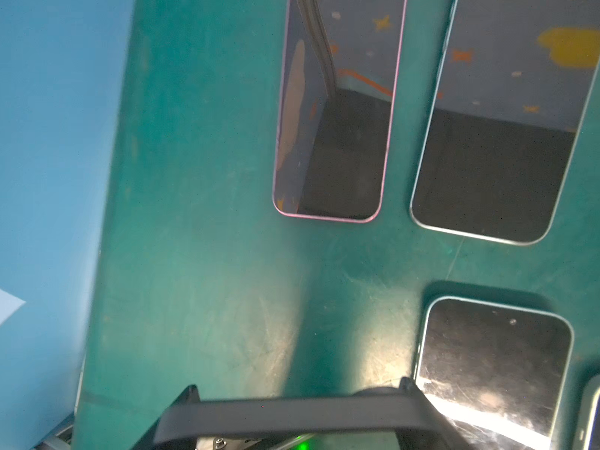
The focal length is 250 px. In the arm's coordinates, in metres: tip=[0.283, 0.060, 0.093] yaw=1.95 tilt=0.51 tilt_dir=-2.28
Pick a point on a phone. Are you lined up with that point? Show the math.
Phone: at (343, 38)
Spot straight below the gripper: (322, 324)
Offset right in the picture ≈ 0.014 m
Offset up in the picture ≈ 0.174 m
Picture right, in the arm's axes = (cos(yaw), sin(yaw)) = (cos(1.95), sin(1.95)) = (-0.370, 0.929)
Picture up, in the arm's axes = (-sin(yaw), cos(yaw)) = (-0.929, -0.370)
Move = offset right × picture right + offset up × picture up = 0.014 × (-0.370, 0.929) + 0.174 × (-0.929, -0.370) = (-0.167, -0.051) m
New position = tip + move = (0.283, 0.060) + (-0.167, -0.051) = (0.116, 0.009) m
Distance to move = √((-0.167)² + (-0.051)²) = 0.175 m
Lined up (within 0.02 m)? 0.175 ≥ 0.02, so no
